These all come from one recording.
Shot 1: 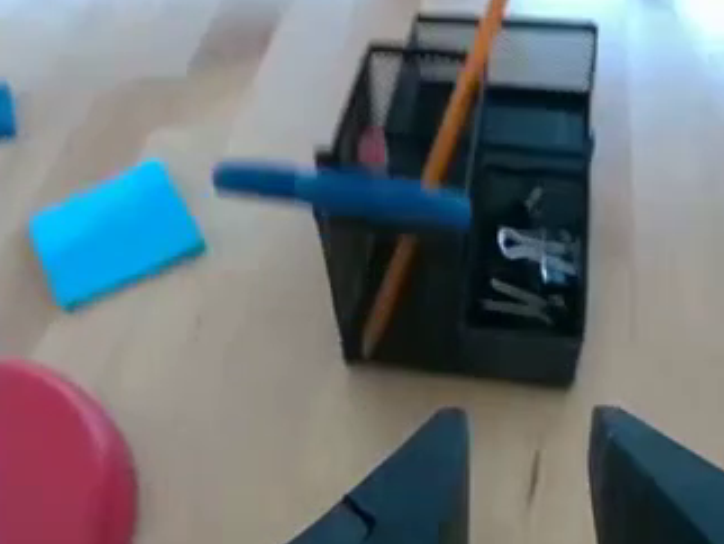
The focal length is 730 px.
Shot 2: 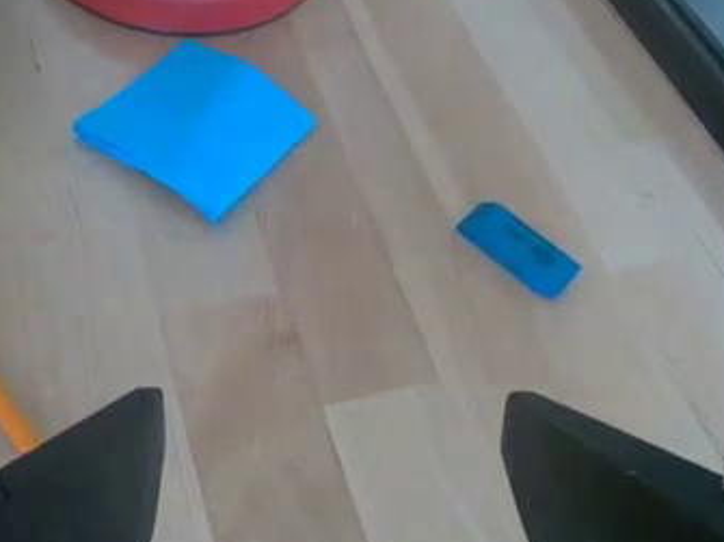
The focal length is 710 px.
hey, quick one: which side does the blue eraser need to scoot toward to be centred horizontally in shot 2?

left

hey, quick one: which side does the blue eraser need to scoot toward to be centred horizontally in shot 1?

right

